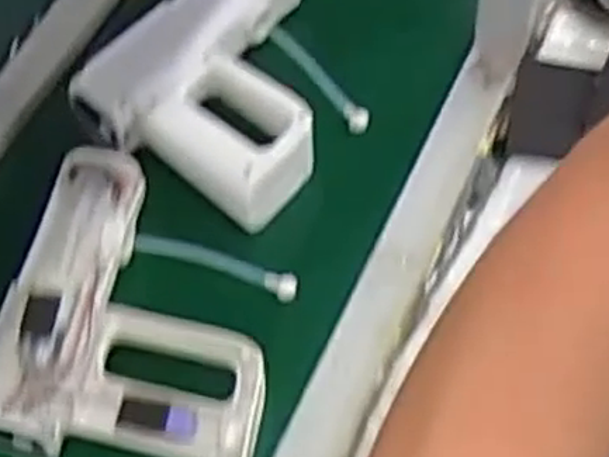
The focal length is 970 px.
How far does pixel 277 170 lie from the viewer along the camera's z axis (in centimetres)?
69.0

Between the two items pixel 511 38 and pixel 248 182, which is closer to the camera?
pixel 248 182

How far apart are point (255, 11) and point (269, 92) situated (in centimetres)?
11.1

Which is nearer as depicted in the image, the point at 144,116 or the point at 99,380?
the point at 99,380

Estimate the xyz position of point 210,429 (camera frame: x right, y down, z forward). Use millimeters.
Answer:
(-59, 127, 608)

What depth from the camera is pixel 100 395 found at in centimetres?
62.5

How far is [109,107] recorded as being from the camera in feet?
2.383

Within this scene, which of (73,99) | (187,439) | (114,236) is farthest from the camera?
(73,99)

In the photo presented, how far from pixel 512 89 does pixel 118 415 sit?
400mm

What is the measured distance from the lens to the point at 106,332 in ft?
2.118

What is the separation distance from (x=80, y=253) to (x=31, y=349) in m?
0.076

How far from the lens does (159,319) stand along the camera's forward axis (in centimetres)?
64.8

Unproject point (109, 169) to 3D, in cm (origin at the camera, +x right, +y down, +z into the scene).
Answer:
(-14.3, -4.3, 71.1)

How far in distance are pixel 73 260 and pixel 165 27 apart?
215 millimetres

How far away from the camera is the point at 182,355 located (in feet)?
2.136

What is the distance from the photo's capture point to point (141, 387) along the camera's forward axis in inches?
24.10

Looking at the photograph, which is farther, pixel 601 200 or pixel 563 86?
pixel 563 86

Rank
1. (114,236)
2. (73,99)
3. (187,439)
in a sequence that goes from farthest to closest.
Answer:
(73,99) > (114,236) > (187,439)

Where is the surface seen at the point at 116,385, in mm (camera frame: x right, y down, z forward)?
(-121, 101, 620)

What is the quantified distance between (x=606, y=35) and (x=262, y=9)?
0.910 feet

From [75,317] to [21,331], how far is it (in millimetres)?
36

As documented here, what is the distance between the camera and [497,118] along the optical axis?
764mm

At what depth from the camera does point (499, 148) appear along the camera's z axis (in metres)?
0.748
